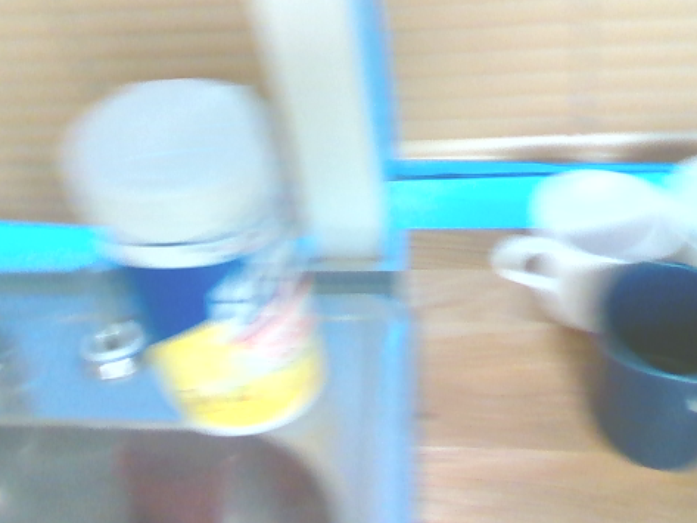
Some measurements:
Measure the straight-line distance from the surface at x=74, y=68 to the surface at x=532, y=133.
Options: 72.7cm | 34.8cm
34.8cm
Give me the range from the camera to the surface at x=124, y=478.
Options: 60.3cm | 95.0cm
60.3cm
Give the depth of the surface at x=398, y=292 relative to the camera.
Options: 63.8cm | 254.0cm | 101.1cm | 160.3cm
63.8cm
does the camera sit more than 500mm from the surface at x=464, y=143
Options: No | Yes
Yes
